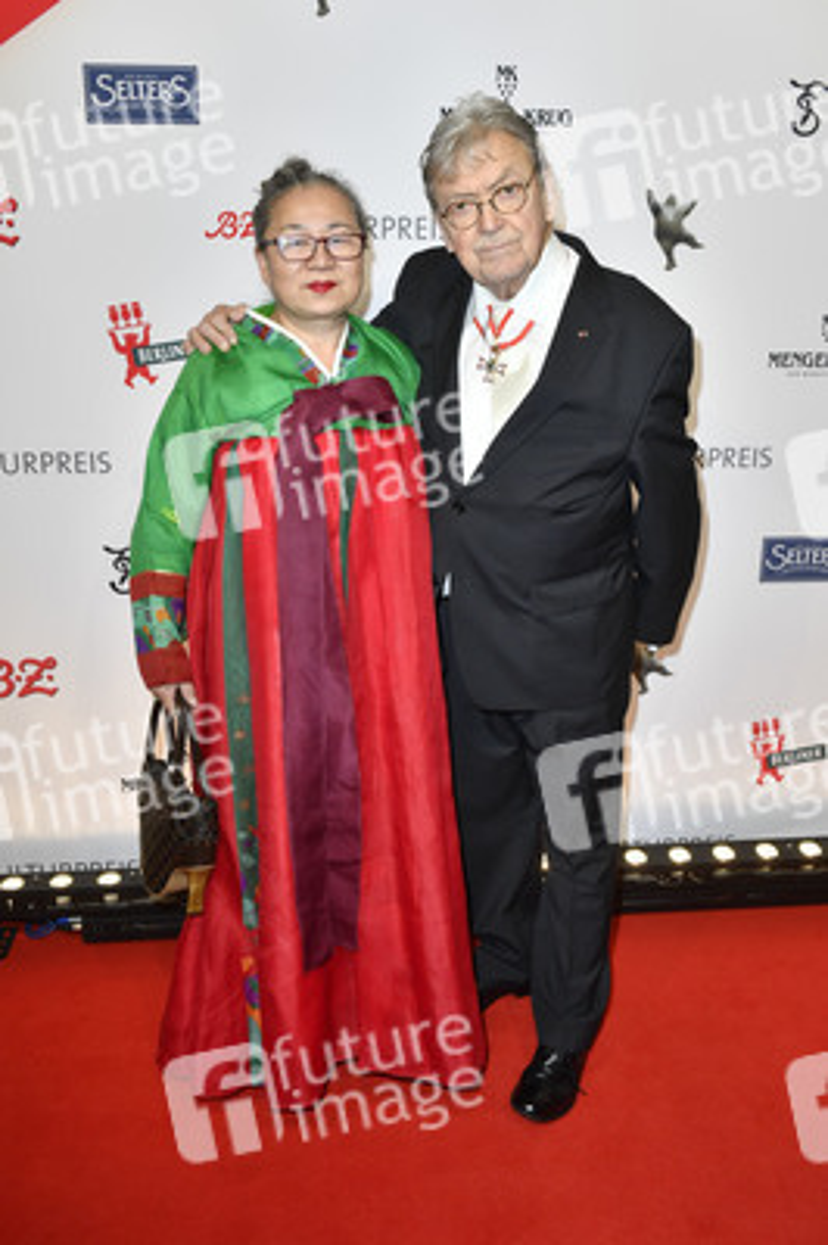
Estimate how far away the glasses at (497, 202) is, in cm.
167.5
